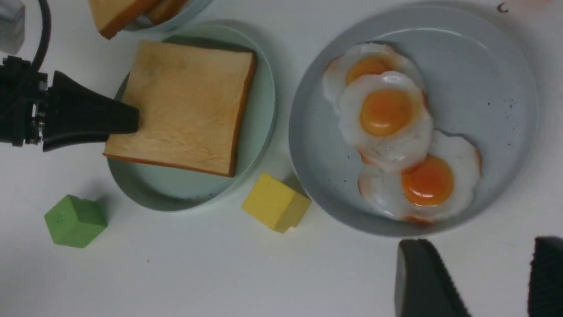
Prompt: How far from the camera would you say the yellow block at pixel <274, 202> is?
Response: 35.0 cm

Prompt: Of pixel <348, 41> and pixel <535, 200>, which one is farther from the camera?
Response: pixel <348, 41>

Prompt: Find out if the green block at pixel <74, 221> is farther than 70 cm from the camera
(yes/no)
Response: no

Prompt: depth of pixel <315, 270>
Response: 35.8 cm

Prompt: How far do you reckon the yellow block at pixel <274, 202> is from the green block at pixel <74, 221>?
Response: 20.5 cm

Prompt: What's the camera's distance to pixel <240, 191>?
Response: 40.6 cm

